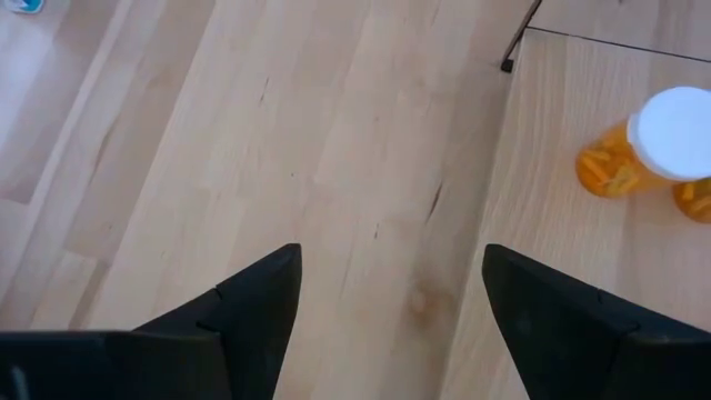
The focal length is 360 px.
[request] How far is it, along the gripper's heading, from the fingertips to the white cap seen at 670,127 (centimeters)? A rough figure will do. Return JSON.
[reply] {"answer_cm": 8}
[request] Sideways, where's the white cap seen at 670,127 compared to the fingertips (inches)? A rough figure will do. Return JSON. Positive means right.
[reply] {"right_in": 5}
